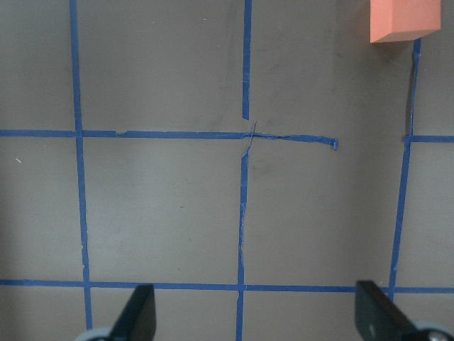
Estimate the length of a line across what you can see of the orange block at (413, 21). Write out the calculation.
Real size ≈ 8.5 cm
Edges: (370, 21), (440, 21)
Size in pixels = 440 − 370 = 70 px
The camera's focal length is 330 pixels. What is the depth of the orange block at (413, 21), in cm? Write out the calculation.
Distance from the camera = focal length × real size ÷ size in pixels = 330 × 8.5 ÷ 70 = 40.1 cm
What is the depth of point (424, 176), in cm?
49.1
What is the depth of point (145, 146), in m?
0.488
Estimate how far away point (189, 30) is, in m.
0.459
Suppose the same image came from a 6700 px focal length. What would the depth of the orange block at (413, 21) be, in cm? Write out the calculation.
Distance from the camera = focal length × real size ÷ size in pixels = 6700 × 8.5 ÷ 70 = 813.6 cm
